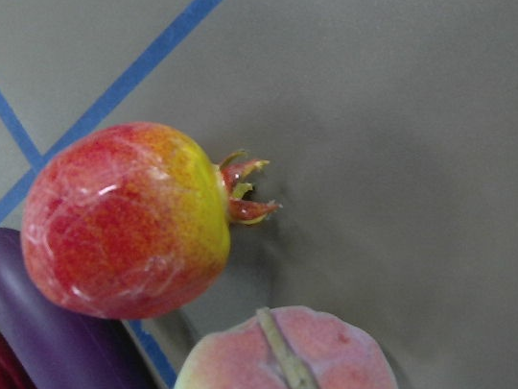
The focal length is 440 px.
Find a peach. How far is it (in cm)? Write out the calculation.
Pixel: (308, 355)
Opposite edges: (194, 348), (380, 348)
Size in pixels = 380 - 194 = 186 px
Real size ≈ 6.9 cm
Distance = focal length · real size / size in pixels = 440 · 6.9 / 186 = 16.3 cm
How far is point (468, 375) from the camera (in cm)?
18.2
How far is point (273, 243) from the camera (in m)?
0.203
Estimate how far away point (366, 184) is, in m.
0.187
